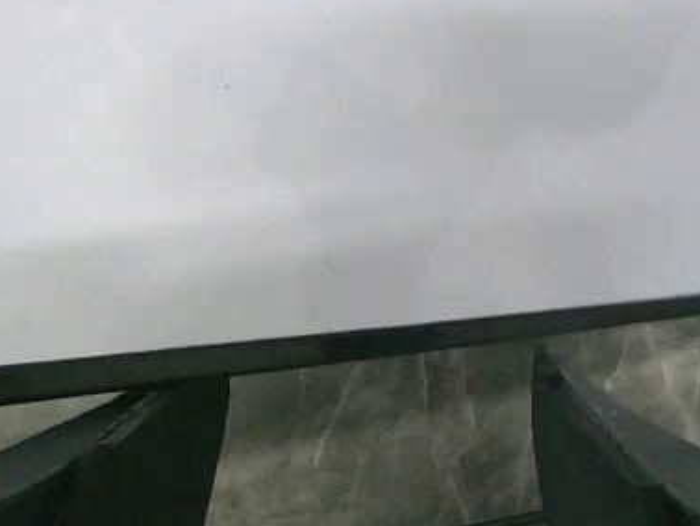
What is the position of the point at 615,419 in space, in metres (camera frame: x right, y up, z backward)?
(0.039, -0.023, -0.103)

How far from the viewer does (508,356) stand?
0.26m

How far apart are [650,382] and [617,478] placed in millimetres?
187

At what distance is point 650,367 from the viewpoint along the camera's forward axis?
0.26 meters

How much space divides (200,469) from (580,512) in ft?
0.22

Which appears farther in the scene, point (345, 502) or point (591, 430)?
point (345, 502)

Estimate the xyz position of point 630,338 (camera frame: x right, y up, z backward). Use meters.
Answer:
(0.103, -0.028, -0.258)

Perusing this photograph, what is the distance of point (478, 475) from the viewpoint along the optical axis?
25.0 cm

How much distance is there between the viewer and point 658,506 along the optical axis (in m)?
0.07

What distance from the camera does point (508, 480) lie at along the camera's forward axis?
0.25 metres

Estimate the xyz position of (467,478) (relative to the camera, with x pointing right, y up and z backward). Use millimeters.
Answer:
(41, -76, -250)

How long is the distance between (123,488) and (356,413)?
158mm

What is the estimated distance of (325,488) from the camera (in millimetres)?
247

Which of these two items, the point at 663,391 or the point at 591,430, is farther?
the point at 663,391

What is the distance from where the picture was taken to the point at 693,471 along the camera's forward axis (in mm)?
84

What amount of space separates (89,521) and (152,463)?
0.067 feet

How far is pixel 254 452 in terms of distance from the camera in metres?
0.25

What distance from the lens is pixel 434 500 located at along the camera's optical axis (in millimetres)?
248

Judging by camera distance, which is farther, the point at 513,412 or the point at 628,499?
the point at 513,412

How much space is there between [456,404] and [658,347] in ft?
0.26
